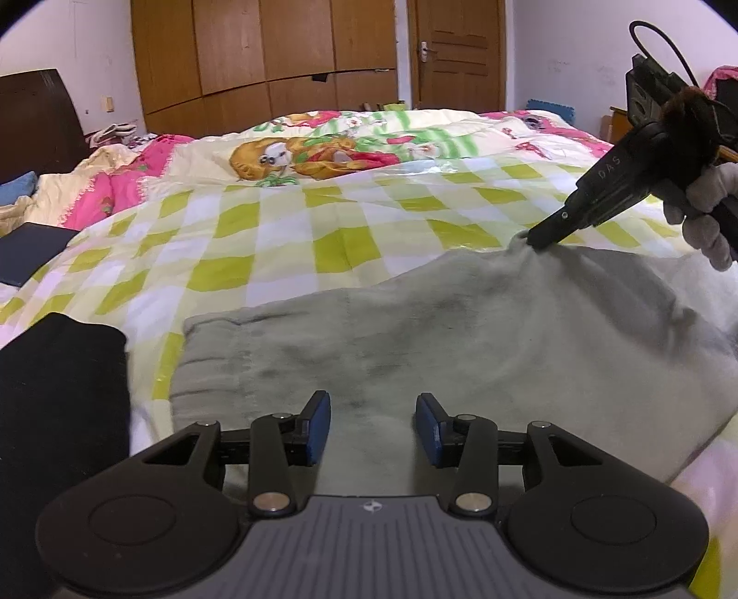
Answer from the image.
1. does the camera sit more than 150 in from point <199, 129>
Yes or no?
No.
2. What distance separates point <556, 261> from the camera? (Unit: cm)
Around 24.4 cm.
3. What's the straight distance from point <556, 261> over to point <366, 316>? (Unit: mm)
Around 162 mm.
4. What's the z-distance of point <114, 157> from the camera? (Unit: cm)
Around 79.5 cm.
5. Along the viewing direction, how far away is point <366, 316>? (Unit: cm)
Around 20.7 cm.
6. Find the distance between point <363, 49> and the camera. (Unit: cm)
Around 162.9 cm.
